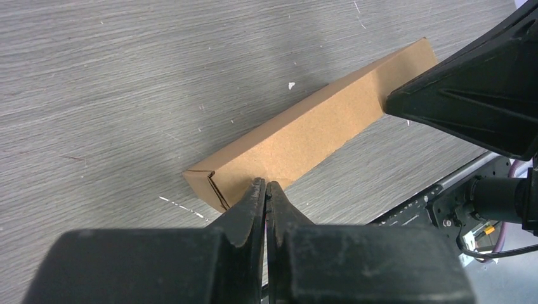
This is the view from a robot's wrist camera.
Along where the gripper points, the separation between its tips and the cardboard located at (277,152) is 18 millimetres.
